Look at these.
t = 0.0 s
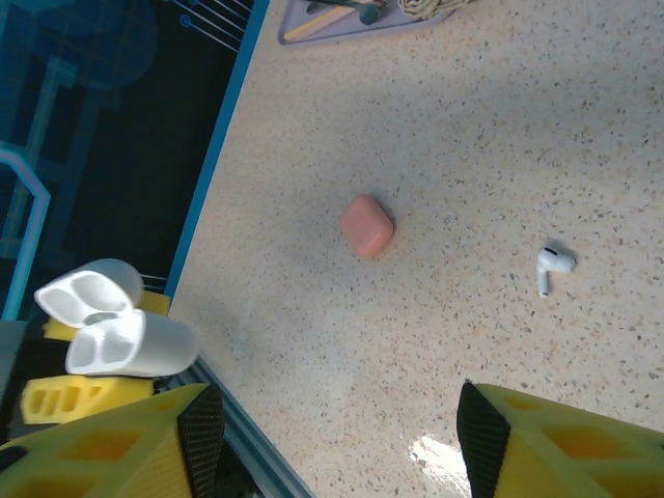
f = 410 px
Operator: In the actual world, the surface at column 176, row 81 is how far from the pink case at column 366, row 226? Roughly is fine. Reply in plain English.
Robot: Straight line: 19 in.
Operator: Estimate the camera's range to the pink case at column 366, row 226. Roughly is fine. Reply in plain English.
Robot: The pink case at column 366, row 226 sits about 15 in away.
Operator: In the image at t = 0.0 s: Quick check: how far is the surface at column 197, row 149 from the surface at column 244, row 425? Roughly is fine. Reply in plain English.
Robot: Around 19 in.
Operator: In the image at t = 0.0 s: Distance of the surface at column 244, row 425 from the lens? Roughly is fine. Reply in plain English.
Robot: Close to 19 in.
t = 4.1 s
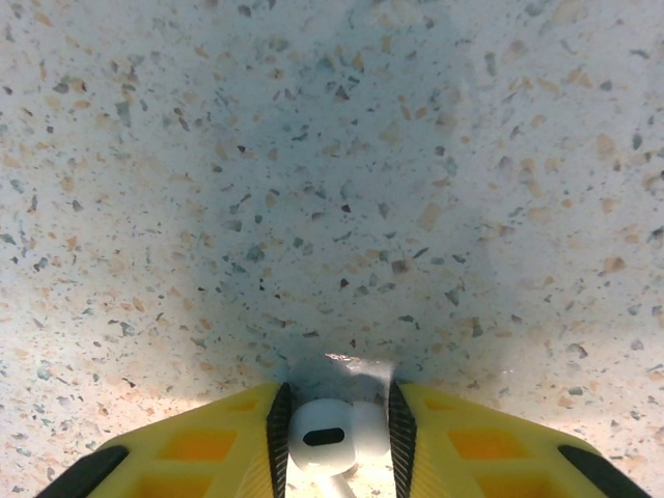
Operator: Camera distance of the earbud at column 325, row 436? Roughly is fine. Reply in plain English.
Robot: It's roughly 3 in from the lens.
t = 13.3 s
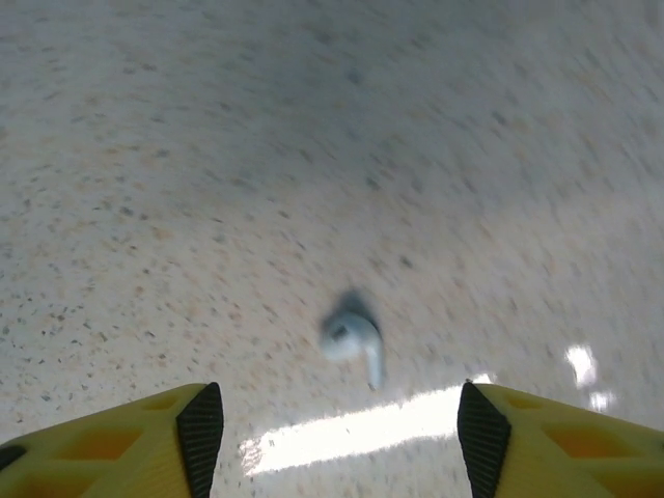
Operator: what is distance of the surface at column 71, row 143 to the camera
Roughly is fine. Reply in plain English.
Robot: I'd estimate 6 in.
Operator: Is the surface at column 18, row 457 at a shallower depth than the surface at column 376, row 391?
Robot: yes
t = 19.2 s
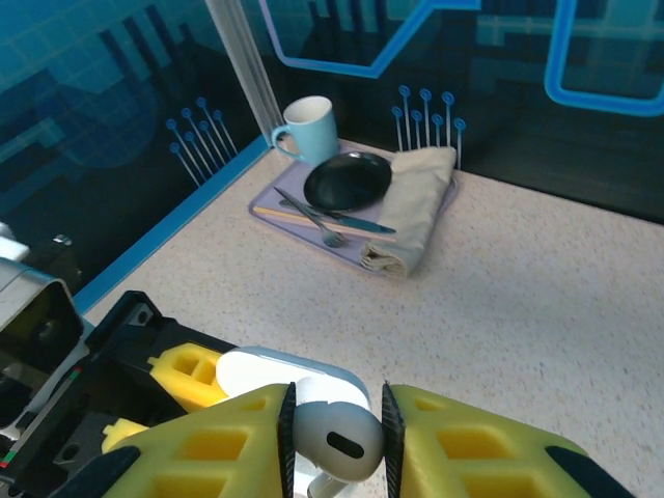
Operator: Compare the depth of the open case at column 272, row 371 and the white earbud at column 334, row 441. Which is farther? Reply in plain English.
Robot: It's the open case.
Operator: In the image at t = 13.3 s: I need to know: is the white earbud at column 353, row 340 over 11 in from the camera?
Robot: no
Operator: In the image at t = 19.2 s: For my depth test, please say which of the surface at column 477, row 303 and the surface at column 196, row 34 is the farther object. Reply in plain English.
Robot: It's the surface at column 196, row 34.
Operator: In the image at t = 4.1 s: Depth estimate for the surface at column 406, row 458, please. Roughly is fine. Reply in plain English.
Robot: Maybe 3 in.
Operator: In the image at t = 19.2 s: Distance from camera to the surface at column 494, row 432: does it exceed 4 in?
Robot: no
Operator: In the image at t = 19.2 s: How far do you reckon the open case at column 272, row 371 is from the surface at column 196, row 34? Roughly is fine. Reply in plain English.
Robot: Somewhere around 29 in.
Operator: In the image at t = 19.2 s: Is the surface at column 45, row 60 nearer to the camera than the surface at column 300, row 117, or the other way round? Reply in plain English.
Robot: The surface at column 45, row 60.
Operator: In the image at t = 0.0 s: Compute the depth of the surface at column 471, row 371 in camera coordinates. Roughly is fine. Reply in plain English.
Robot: About 12 in from the camera.
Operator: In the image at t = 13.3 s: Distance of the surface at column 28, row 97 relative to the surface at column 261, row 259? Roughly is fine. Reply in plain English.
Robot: Around 4 in, point to point.
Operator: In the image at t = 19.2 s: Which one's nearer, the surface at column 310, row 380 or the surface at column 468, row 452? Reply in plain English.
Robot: Closer: the surface at column 468, row 452
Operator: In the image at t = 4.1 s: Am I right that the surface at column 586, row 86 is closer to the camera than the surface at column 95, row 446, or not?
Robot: yes
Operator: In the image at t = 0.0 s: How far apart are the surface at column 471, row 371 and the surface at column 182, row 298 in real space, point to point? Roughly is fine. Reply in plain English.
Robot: Somewhere around 20 in.
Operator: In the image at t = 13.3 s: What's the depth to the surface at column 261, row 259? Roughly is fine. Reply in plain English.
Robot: Somewhere near 6 in.
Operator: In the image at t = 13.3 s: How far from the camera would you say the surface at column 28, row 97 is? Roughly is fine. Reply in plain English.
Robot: Looks like 6 in.
